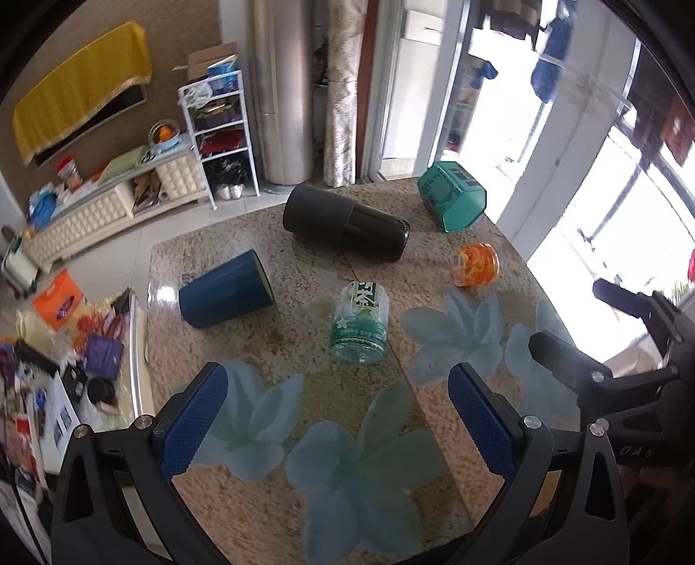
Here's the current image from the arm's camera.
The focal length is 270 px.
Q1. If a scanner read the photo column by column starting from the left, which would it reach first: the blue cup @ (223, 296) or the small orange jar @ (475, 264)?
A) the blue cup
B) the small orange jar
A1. A) the blue cup

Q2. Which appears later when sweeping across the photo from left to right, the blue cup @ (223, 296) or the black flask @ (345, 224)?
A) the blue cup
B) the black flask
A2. B) the black flask

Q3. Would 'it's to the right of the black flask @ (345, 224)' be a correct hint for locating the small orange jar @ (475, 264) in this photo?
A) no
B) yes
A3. B) yes

